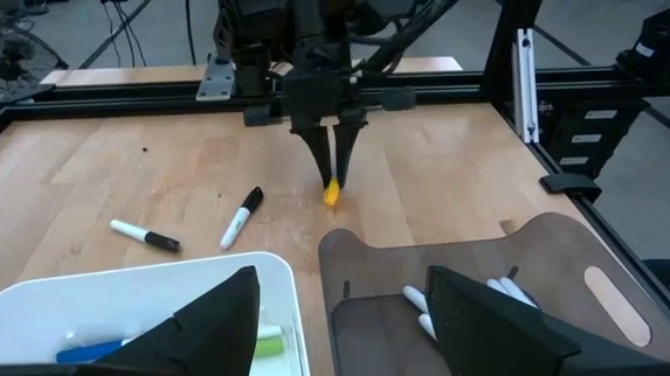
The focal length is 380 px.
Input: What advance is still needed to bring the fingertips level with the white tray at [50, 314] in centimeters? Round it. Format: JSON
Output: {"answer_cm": 12}
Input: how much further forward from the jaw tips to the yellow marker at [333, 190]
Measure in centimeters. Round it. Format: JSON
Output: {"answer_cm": 30}
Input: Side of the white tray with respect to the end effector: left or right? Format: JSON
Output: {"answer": "left"}
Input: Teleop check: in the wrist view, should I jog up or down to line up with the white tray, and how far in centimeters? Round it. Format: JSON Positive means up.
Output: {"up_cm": -10}
